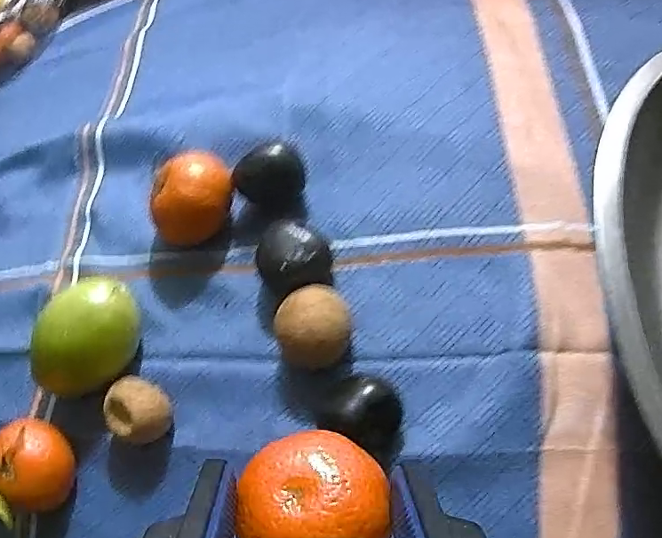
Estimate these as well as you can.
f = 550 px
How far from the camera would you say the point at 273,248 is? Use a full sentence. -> The depth at the point at 273,248 is 19.2 centimetres.
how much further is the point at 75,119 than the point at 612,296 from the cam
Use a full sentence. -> Relative to the point at 612,296, the point at 75,119 is further back by 15.1 centimetres.
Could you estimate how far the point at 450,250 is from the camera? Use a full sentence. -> The camera is separated from the point at 450,250 by 19.3 centimetres.
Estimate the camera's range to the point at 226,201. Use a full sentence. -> From the viewpoint of this photo, the point at 226,201 is 20.9 centimetres away.
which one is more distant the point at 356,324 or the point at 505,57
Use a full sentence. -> Of the pair the point at 356,324 and the point at 505,57, the one farther out is the point at 505,57.
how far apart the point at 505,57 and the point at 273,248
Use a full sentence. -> The vector from the point at 505,57 to the point at 273,248 has a length of 13.7 centimetres.
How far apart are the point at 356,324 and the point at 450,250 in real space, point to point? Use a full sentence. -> From the point at 356,324 to the point at 450,250 it is 4.3 centimetres.
